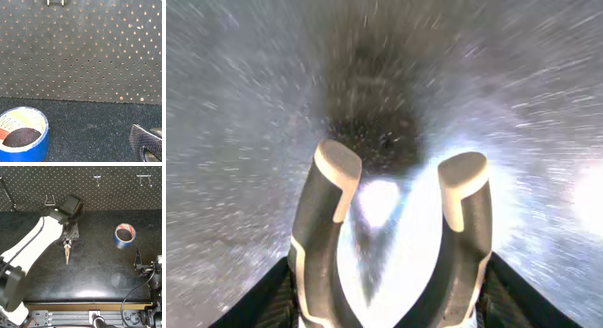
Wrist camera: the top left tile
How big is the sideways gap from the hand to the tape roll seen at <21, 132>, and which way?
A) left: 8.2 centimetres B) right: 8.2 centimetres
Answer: A)
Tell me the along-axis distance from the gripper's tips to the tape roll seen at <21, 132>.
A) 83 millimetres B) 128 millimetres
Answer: B)
